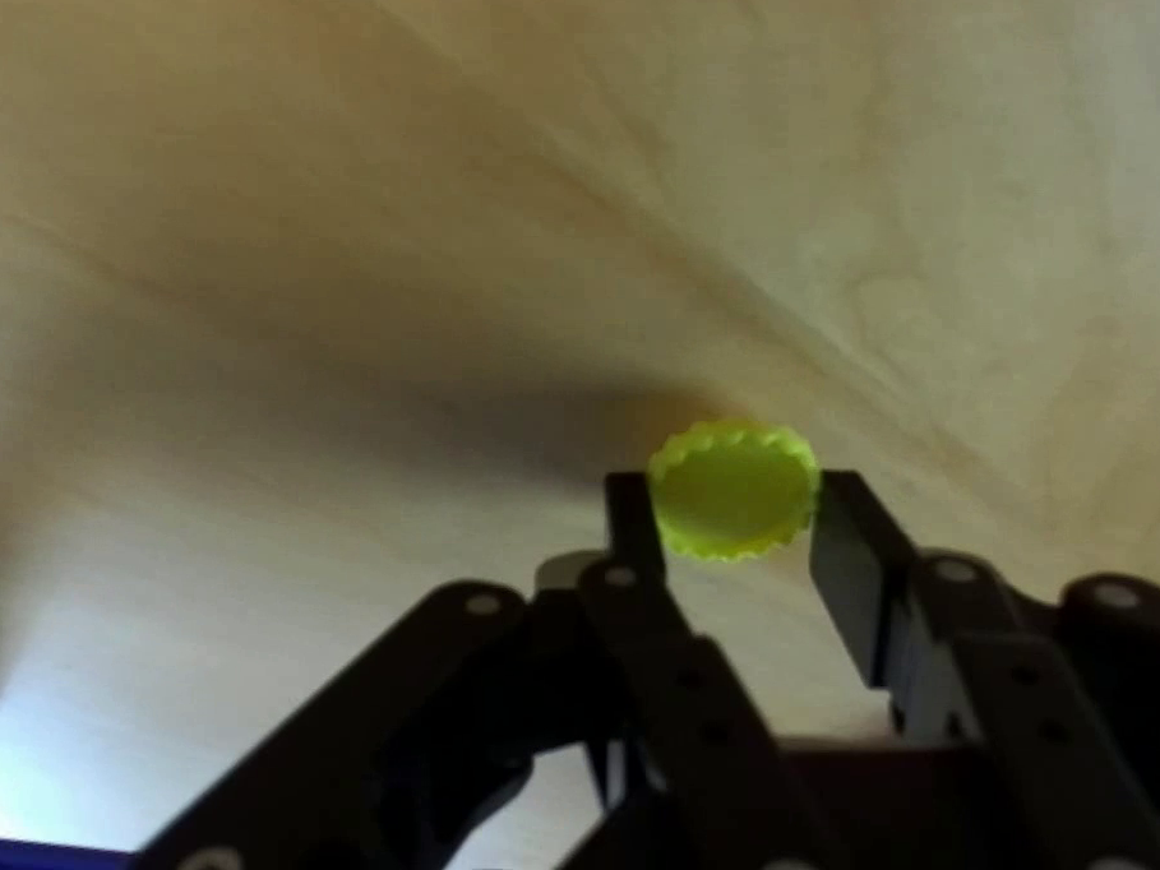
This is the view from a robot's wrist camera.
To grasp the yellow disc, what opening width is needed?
3.0 centimeters
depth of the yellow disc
15.9 centimeters
